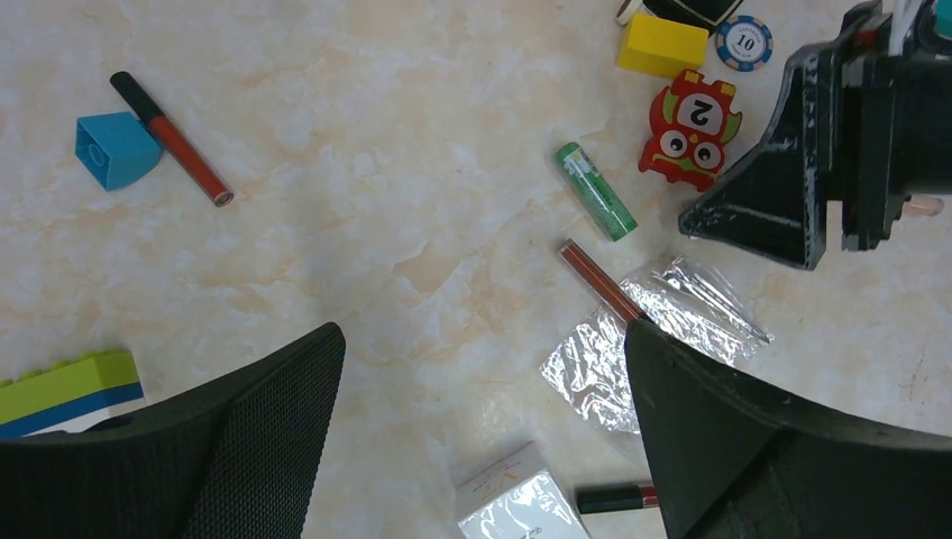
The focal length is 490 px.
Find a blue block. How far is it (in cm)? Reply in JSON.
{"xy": [117, 148], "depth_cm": 28.3}
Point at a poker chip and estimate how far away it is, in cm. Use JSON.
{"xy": [744, 38], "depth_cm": 33.2}
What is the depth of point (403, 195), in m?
0.315
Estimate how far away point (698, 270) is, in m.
0.320
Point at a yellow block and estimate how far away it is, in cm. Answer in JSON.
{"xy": [662, 49], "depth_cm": 30.6}
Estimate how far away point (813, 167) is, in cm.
21.0
